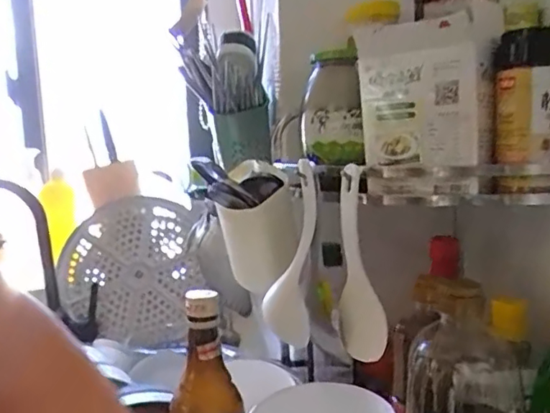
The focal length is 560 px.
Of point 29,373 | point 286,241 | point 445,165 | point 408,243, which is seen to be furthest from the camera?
point 408,243

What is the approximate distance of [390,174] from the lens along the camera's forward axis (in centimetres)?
52.2

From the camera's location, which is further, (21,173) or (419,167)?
(21,173)

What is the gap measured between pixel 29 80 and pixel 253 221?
0.888 meters

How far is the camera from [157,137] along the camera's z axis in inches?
50.76

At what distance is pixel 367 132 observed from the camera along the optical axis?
557 millimetres

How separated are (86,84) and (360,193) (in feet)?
3.401

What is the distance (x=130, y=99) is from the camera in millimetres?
1353

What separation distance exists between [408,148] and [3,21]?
114.3cm

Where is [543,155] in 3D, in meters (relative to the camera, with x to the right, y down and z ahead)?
(0.234, -0.045, 0.489)

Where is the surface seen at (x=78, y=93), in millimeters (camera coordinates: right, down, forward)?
(-464, -267, 1309)

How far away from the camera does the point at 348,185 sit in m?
0.516

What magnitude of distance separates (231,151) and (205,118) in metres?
0.506

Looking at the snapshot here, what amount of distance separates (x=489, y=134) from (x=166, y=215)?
0.792 metres

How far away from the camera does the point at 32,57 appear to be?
124.7 cm

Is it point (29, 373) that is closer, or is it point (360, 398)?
point (29, 373)

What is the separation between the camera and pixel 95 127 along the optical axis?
1.228 metres

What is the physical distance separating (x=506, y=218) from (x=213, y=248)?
1.636 ft

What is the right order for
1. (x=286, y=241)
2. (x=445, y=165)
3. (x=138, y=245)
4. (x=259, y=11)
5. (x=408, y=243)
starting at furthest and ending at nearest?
1. (x=138, y=245)
2. (x=259, y=11)
3. (x=408, y=243)
4. (x=286, y=241)
5. (x=445, y=165)

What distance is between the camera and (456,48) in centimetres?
49.1

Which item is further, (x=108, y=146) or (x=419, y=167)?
(x=108, y=146)

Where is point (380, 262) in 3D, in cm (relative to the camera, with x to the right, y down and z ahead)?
(14.6, 7.7, 77.1)

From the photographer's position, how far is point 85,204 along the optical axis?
121.5 cm
